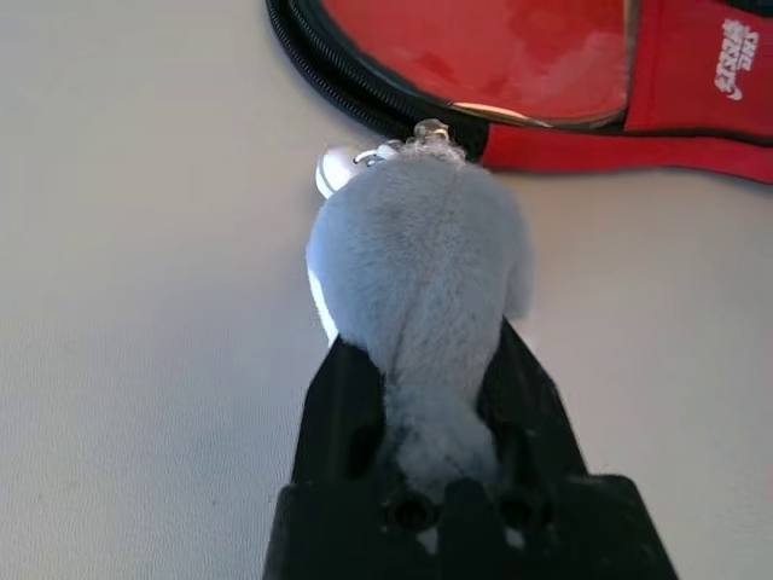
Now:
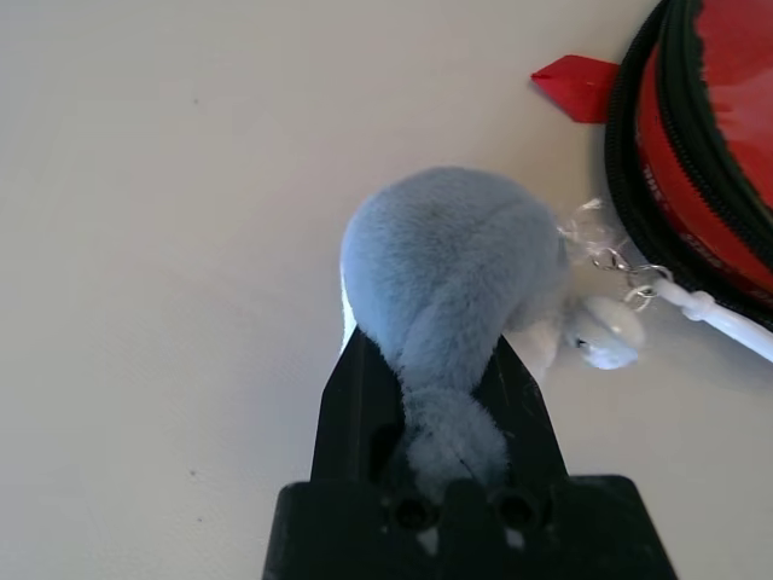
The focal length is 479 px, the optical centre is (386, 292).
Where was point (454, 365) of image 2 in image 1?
moved
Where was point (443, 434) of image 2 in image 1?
moved
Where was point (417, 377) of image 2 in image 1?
moved
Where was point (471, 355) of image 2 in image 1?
moved
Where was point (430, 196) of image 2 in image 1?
moved
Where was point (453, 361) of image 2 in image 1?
moved
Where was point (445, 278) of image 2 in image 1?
moved
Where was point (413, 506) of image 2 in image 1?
on the gripper
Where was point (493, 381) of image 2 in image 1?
on the gripper
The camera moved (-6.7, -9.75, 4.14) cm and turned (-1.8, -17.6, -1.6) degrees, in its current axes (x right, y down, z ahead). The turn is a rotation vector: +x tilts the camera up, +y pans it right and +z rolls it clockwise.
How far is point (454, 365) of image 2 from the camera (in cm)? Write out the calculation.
In image 1: it moved, so can't triangulate
Depth by eye ≈ 8.6 cm
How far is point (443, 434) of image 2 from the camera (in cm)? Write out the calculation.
In image 1: it moved, so can't triangulate
Depth by eye ≈ 8.0 cm
